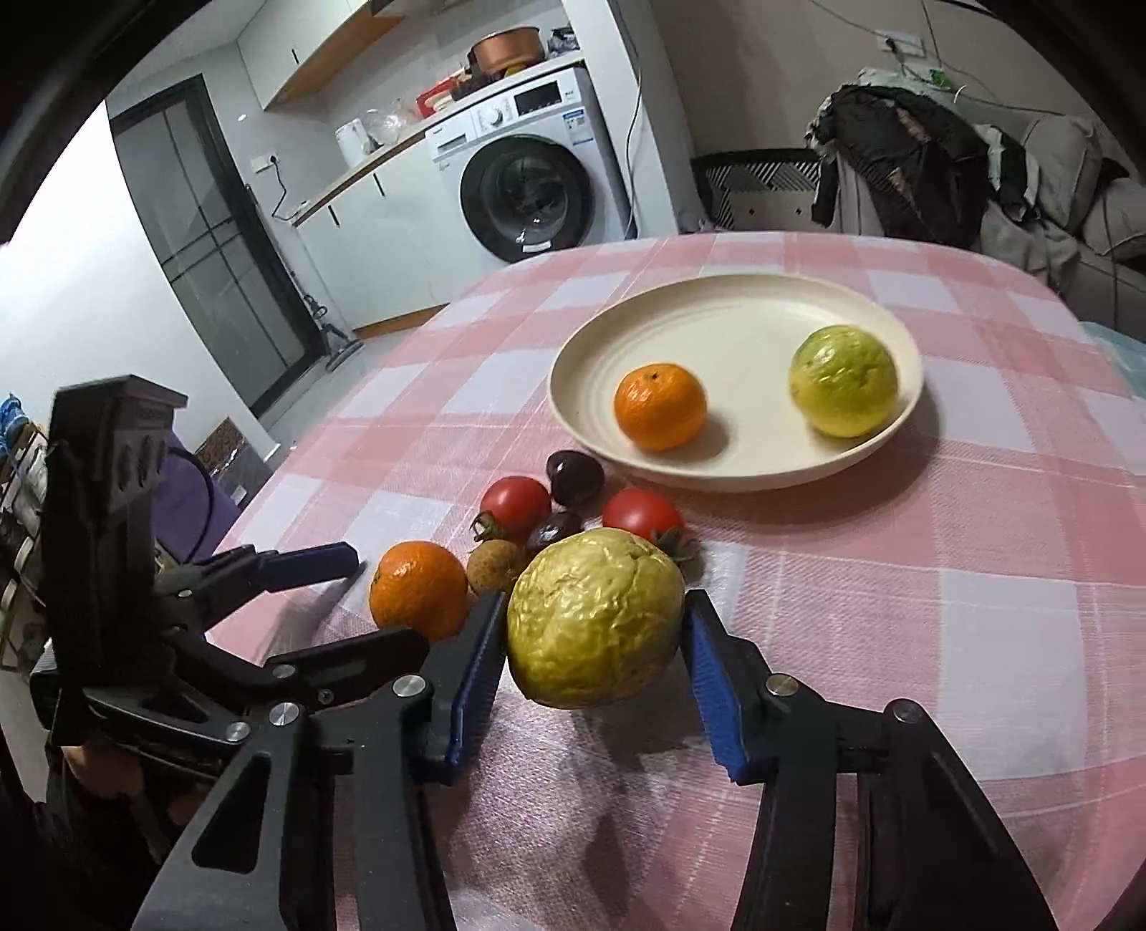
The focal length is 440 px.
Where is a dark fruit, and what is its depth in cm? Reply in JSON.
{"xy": [574, 473], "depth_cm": 18.5}
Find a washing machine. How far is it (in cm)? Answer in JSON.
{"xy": [527, 162], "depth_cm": 110.4}
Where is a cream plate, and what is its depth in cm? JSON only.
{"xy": [738, 331], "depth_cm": 25.3}
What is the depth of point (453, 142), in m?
1.005
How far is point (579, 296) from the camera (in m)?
0.375
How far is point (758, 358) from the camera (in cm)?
23.1
